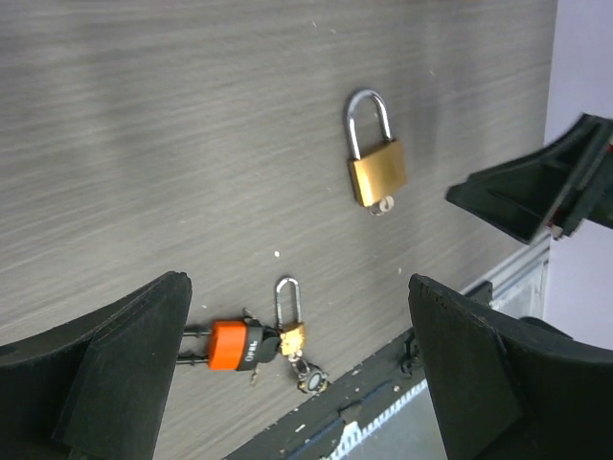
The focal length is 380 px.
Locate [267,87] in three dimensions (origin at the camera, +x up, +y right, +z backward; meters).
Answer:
(0.119, -0.033, -0.309)

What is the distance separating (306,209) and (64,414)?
0.987 feet

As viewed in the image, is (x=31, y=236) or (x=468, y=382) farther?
(x=31, y=236)

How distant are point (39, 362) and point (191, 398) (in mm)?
309

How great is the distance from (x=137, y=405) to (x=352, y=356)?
1.263 ft

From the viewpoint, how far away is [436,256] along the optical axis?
0.509 metres

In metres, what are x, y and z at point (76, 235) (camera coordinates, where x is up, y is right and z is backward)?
(-0.002, -0.158, -0.254)

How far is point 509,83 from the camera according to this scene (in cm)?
51.0

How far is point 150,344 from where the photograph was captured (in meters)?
0.110

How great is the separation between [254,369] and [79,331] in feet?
1.016

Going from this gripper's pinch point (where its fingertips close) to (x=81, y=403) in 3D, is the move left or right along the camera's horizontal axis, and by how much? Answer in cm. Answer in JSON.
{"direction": "left", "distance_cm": 4.3}

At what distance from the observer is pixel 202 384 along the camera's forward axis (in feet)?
1.124

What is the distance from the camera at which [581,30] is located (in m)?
0.535

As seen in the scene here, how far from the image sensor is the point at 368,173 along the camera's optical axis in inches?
14.93

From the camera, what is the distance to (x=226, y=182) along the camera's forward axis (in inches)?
12.14

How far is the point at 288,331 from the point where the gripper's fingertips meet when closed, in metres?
0.238

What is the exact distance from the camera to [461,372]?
0.101m

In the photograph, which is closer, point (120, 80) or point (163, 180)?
point (120, 80)

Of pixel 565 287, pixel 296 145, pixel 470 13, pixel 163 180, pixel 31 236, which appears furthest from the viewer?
pixel 565 287

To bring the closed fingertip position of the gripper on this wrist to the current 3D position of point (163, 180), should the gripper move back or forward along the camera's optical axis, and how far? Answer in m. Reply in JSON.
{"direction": "forward", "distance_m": 0.129}

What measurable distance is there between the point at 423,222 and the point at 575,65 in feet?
1.156

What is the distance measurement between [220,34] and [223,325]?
0.232m

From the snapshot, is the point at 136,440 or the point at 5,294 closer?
the point at 136,440

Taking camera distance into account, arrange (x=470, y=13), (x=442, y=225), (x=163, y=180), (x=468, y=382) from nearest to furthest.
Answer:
1. (x=468, y=382)
2. (x=163, y=180)
3. (x=470, y=13)
4. (x=442, y=225)

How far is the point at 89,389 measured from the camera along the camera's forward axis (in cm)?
7.9

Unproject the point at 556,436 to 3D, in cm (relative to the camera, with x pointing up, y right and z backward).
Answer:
(-3.7, 4.5, -6.7)

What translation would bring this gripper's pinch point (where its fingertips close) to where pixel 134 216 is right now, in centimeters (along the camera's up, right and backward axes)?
(3.0, -12.3, -12.4)
